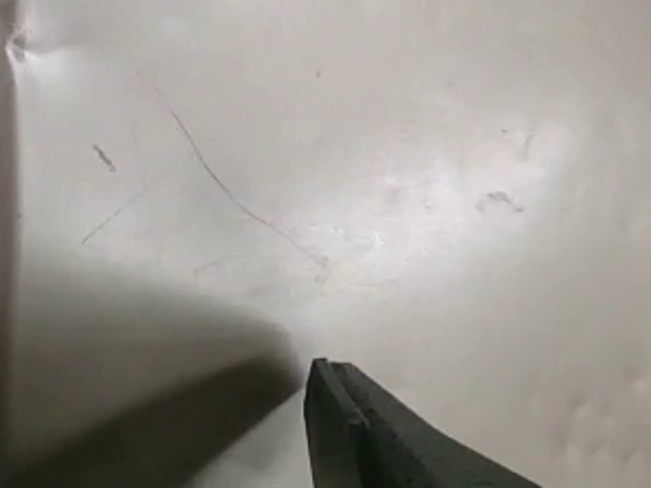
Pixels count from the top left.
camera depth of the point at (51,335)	12 centimeters
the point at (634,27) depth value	17 centimeters
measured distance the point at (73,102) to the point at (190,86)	2 centimeters
